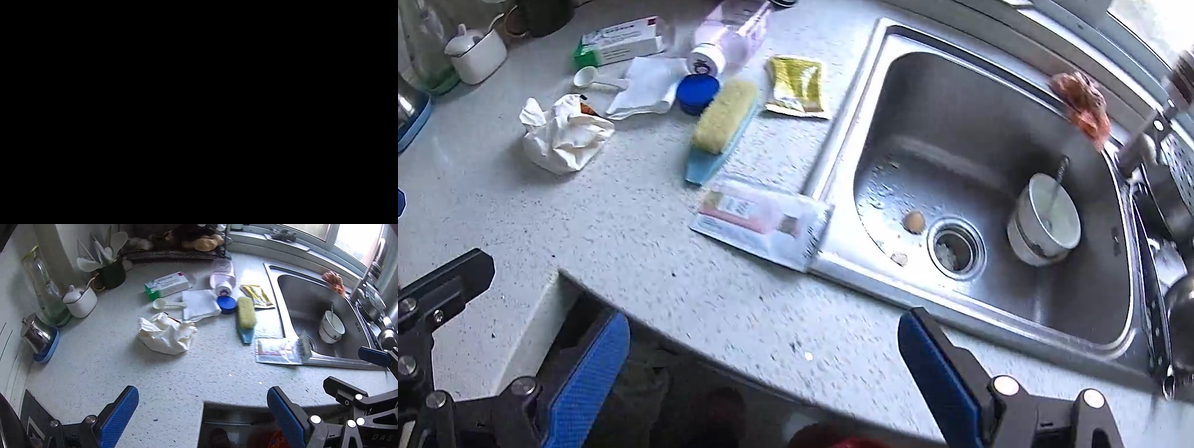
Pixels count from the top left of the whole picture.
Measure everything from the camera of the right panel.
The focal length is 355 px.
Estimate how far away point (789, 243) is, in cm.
25.9
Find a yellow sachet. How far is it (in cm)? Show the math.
Position in the image: (797, 87)
Endpoints: (769, 85), (824, 88)
Size in the image = √((824 - 769)² + (88 - 85)²) = 55 px
Physical size ≈ 5.6 cm
Depth = focal length · physical size / size in the image = 355 · 5.6 / 55 = 36.1 cm
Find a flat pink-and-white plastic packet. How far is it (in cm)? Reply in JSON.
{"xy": [763, 223], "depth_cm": 27.0}
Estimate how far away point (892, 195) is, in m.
0.525
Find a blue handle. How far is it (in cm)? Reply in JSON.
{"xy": [706, 165], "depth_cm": 29.3}
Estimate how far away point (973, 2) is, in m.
0.413
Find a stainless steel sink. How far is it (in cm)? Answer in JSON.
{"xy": [878, 62], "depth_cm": 39.7}
